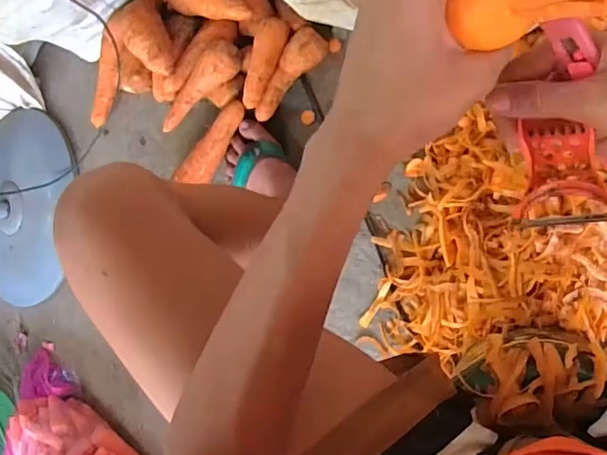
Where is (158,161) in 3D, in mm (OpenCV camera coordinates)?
(-268, -122, 952)

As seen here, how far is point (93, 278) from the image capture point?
351mm

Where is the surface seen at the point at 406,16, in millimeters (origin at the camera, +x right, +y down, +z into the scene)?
(43, -101, 238)

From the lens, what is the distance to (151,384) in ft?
1.196

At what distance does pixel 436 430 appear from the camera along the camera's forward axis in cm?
39.8

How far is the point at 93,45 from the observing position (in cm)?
97.2

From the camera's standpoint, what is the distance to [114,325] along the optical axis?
1.170 feet

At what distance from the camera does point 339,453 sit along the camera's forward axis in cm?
36.3

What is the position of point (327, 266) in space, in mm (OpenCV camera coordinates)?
(13, 20, 283)

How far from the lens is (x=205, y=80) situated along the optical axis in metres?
0.819

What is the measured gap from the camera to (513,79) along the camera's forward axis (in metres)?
0.295

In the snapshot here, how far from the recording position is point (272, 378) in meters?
0.291
